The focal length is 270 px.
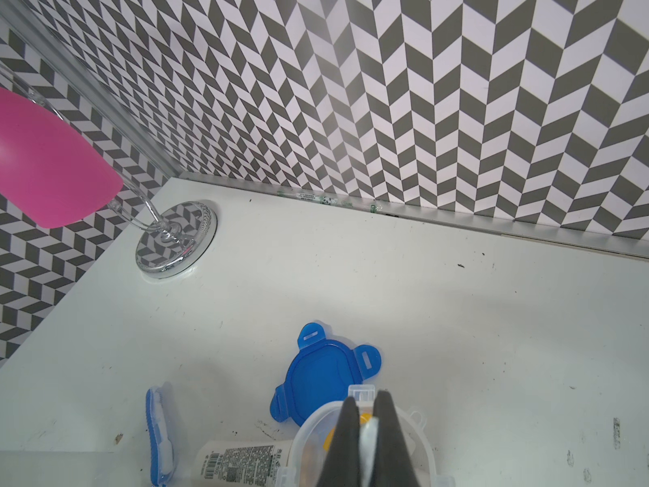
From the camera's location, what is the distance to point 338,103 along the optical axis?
0.325 meters

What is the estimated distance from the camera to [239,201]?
0.527 metres

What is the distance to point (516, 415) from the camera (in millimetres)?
219

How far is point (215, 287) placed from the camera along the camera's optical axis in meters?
0.427

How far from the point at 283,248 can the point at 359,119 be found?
0.669ft

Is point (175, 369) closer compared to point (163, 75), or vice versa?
point (175, 369)

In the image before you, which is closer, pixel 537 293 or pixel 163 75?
pixel 537 293

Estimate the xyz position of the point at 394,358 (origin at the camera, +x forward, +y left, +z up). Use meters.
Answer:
(0.280, -0.076, -0.115)

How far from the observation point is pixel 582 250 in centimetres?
27.8

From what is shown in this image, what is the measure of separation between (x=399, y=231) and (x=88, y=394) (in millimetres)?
471

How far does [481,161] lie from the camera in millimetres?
288

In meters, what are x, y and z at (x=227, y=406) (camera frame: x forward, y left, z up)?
(0.315, 0.108, -0.174)

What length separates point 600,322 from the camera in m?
0.235

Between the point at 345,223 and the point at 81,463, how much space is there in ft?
1.384

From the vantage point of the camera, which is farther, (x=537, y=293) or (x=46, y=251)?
(x=46, y=251)

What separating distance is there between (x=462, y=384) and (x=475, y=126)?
238 mm

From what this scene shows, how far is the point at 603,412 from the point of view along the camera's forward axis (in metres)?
0.200
